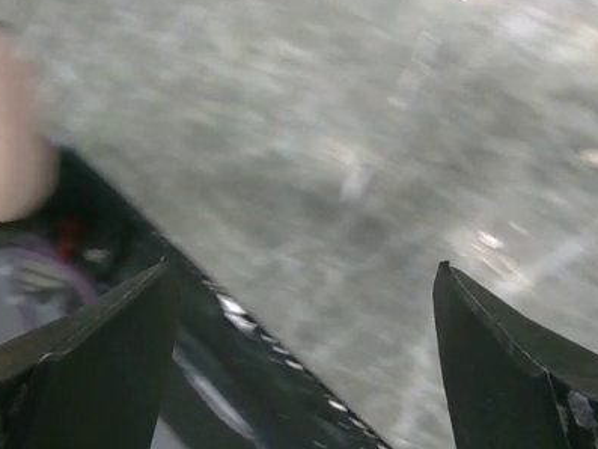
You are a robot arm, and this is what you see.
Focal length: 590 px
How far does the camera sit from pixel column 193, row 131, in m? 0.428 m
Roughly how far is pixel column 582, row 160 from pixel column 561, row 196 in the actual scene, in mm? 20 mm
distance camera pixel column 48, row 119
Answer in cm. 53.7 cm
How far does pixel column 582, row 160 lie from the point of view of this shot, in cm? 27.3 cm
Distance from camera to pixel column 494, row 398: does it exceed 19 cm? nope
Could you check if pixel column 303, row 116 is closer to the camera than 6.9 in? nope
